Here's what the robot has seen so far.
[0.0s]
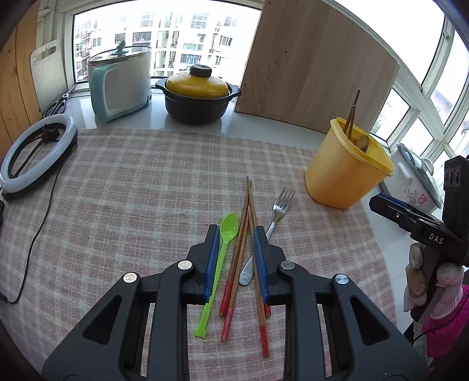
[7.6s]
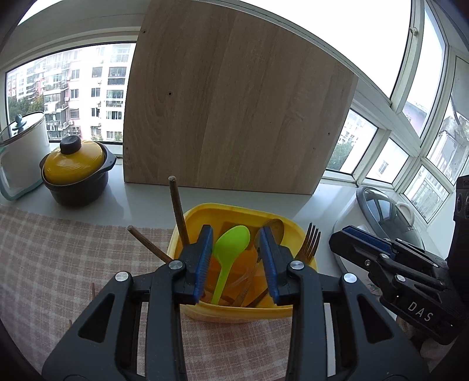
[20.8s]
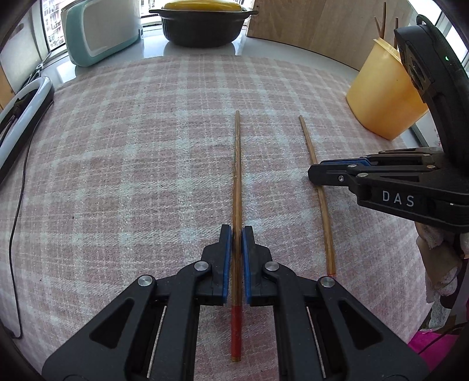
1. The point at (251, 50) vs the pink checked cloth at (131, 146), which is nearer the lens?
The pink checked cloth at (131, 146)
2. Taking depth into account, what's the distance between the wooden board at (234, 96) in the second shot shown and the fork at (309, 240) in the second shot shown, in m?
~0.30 m
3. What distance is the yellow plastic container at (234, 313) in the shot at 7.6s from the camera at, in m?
~0.11 m
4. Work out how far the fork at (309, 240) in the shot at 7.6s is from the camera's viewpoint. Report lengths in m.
~0.18 m
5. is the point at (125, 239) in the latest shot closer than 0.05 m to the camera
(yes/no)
No
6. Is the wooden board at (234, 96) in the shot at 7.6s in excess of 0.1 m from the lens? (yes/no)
Yes
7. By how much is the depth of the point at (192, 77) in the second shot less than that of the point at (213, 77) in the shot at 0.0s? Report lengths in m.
0.07 m
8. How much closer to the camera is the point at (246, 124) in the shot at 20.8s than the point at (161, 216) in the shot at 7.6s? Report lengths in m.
0.15 m
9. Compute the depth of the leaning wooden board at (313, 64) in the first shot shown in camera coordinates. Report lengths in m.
~0.38 m
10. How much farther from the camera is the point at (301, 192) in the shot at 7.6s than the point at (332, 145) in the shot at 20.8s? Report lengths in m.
0.35 m
